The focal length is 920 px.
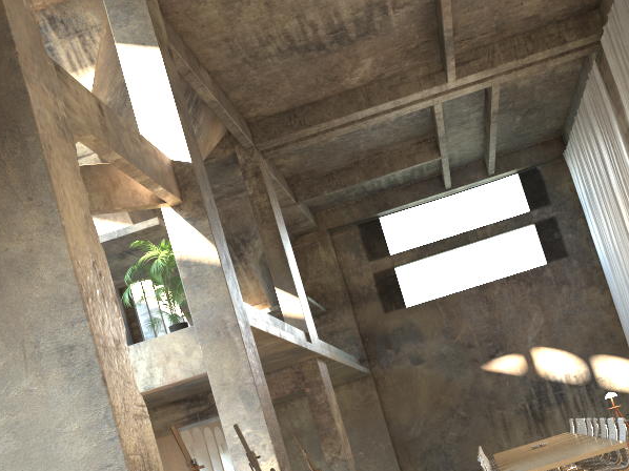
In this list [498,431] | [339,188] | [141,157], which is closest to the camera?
[141,157]

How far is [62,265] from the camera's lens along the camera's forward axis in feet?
20.4

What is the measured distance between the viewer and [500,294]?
29.0m

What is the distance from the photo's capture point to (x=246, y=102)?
20245mm

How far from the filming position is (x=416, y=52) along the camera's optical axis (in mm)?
20094

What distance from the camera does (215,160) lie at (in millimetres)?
21431

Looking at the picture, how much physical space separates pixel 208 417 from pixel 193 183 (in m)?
8.24

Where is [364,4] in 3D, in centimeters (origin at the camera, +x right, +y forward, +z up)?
(94, 1745, 418)

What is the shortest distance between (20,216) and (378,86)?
15414mm

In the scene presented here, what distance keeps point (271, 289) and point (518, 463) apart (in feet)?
52.4

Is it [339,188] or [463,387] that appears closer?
[339,188]

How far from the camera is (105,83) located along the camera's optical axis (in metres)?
15.7

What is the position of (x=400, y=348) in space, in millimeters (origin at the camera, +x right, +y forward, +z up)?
(2729, 29215, -3598)

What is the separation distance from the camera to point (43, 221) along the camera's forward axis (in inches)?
247

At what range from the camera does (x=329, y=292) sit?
97.3ft

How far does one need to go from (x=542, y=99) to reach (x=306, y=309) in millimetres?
9463

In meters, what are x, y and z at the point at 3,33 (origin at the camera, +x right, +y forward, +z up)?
(-2.07, 6.59, 1.33)

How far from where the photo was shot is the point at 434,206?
194 ft

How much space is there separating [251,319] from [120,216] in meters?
3.59

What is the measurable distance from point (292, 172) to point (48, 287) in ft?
64.1

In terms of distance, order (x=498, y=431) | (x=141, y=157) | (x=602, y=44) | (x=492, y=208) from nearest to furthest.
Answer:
(x=141, y=157), (x=602, y=44), (x=498, y=431), (x=492, y=208)

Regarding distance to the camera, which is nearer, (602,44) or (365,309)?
(602,44)

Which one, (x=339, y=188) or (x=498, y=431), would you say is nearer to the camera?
(x=339, y=188)
